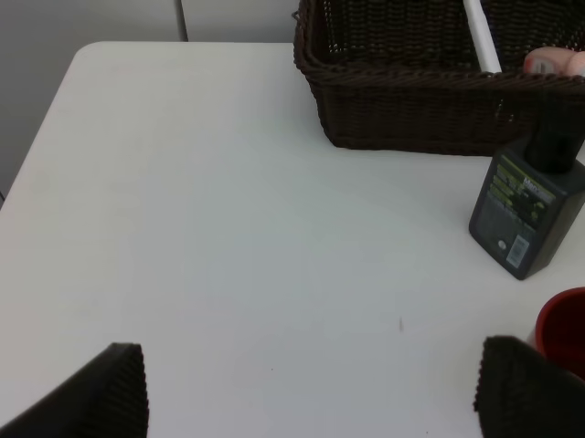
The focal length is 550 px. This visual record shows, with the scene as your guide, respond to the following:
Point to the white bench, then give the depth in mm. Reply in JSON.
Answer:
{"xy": [229, 229], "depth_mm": 485}

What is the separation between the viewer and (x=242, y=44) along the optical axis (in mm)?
675

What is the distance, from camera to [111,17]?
0.679 meters

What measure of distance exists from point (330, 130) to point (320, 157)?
0.030 meters

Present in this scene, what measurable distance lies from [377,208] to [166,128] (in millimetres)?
233

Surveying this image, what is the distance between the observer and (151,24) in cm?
68.4

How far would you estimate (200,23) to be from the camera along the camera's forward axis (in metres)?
0.685

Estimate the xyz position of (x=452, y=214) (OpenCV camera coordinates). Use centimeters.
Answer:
(14.0, -0.7, 50.3)

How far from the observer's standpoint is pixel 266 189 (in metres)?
0.518

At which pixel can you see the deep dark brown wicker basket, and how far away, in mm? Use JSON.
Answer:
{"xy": [411, 109], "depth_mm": 499}

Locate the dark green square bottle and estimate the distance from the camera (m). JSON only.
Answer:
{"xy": [526, 205], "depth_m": 0.406}

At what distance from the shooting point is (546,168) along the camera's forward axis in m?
0.380

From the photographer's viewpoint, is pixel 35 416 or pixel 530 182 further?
pixel 530 182

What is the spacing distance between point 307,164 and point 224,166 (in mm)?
81

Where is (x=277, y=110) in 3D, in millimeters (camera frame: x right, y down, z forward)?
(-22, -120, 594)

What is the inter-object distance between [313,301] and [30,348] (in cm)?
21.1

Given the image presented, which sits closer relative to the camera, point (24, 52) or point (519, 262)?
point (519, 262)

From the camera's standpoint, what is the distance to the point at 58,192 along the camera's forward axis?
0.509m

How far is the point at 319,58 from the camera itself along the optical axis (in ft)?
1.791

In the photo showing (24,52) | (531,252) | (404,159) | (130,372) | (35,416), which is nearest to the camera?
(35,416)
